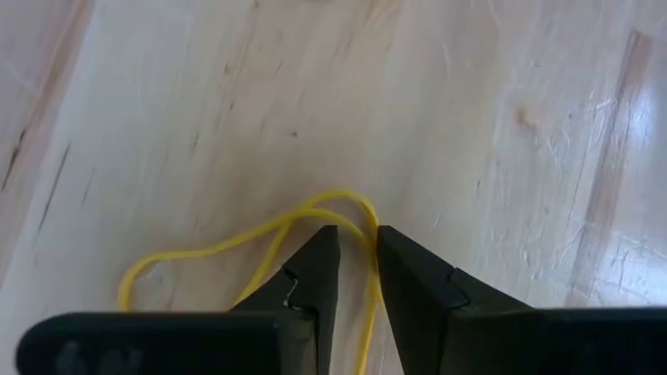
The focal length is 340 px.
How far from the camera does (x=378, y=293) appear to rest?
0.108m

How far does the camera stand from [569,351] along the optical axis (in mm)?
36

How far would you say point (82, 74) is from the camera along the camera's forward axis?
9.5cm

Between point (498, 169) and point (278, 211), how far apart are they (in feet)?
0.244

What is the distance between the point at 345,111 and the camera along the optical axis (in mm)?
106

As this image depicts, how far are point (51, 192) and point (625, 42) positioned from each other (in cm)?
19.4

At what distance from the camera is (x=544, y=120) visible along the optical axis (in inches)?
4.58

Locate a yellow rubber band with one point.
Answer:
[247, 238]

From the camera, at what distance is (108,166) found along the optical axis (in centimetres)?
9.6

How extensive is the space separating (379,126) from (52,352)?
93mm

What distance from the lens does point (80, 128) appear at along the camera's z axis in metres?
0.095

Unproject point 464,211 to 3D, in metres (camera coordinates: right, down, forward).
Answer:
(0.044, 0.009, 0.112)

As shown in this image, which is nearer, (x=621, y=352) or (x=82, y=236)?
(x=621, y=352)

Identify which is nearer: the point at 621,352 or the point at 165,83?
the point at 621,352

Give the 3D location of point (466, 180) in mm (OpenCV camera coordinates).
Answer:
(45, -2, 112)

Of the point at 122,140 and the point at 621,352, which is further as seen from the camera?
the point at 122,140

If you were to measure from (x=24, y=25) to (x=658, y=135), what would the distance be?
20.8 centimetres

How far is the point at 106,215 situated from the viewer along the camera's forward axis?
3.77 inches
